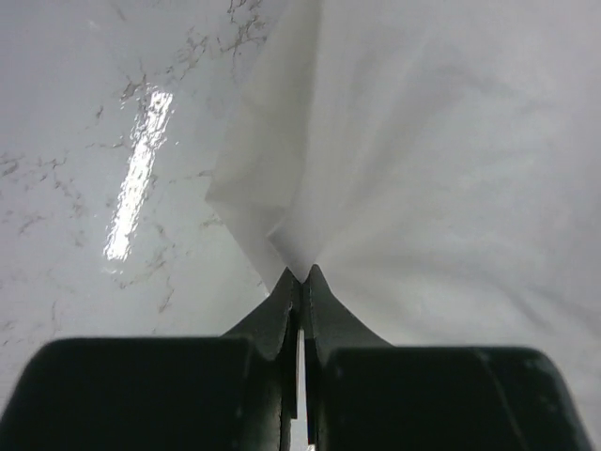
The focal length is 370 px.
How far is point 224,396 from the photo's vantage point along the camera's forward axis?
31mm

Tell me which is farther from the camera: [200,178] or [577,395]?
[577,395]

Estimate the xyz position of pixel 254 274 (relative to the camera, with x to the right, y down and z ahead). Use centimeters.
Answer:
(-3.8, 3.5, 26.9)

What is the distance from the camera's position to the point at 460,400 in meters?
0.031

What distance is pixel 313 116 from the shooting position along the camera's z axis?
271mm

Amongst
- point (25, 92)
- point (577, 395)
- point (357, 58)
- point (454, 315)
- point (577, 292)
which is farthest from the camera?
point (577, 395)

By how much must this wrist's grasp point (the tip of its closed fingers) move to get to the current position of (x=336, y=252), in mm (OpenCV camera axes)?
(26, 2, 147)

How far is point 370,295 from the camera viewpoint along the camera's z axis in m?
0.300

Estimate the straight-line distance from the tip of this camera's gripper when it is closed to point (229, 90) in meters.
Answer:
0.134

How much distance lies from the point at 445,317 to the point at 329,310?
0.263 metres

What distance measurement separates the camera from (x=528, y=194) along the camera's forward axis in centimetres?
30.2

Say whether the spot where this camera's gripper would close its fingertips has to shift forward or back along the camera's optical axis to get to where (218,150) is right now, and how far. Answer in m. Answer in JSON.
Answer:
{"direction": "forward", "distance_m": 0.085}

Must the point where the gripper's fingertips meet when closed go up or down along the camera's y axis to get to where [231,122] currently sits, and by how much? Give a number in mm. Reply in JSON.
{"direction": "up", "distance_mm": 84}

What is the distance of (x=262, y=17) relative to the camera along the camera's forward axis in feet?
0.703

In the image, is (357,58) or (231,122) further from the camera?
(357,58)

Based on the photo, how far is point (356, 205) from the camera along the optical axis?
28.9 centimetres

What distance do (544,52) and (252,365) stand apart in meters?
0.318

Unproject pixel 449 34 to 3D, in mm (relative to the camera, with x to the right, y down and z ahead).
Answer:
(101, -135, 255)

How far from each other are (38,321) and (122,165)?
0.124 metres

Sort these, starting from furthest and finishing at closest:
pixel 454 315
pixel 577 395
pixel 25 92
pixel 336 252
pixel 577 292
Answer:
pixel 577 395 → pixel 577 292 → pixel 454 315 → pixel 336 252 → pixel 25 92

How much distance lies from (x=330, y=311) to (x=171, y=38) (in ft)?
0.626

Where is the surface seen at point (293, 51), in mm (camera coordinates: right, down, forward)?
(-8, -119, 248)

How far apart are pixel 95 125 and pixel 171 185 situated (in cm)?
5.4

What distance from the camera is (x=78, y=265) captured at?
23.9 cm

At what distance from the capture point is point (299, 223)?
0.987ft

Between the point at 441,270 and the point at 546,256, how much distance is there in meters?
0.104

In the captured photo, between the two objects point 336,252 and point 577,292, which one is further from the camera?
point 577,292
